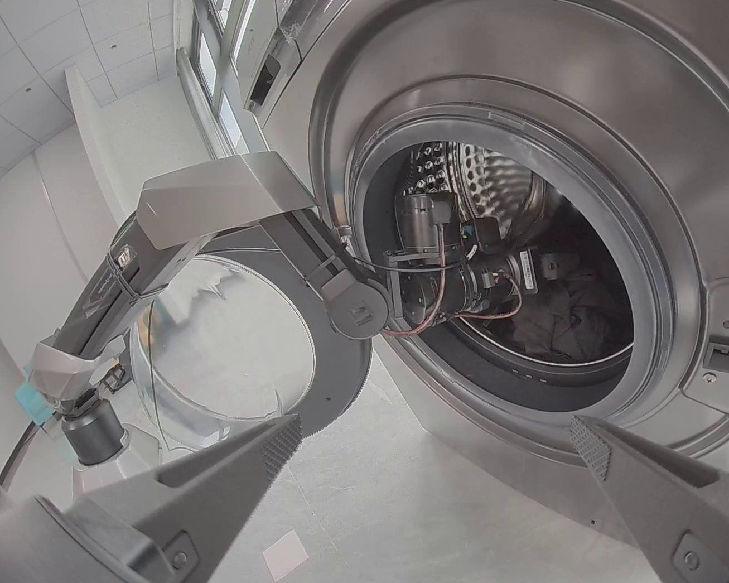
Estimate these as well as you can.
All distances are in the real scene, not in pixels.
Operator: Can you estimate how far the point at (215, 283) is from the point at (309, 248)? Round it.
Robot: ~9 inches
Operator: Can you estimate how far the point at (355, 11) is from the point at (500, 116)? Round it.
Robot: ~5 inches
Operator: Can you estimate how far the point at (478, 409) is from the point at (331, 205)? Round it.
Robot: ~13 inches
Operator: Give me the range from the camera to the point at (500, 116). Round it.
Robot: ~5 inches
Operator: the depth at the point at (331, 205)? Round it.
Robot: ~14 inches
